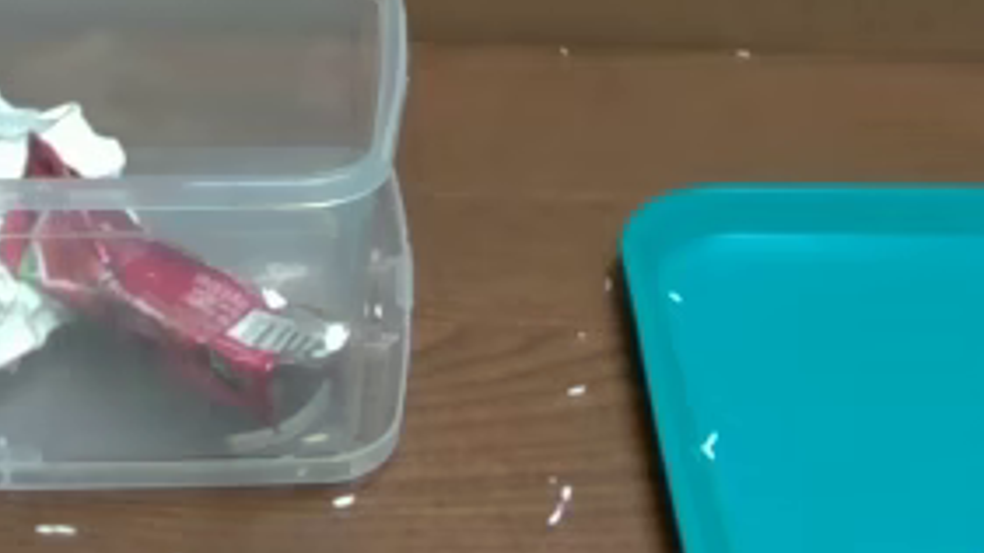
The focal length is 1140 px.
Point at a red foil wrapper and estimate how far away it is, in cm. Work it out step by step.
Location: (253, 351)
Edge pixels: (4, 219), (322, 383)
Span in the image = √((322 - 4)² + (383 - 219)²) = 358 px
Real span ≈ 9.9 cm
Depth = focal length · real span / span in the image = 1140 · 9.9 / 358 = 31.5 cm
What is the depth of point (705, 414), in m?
0.362
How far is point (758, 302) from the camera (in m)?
0.412
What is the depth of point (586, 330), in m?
0.404
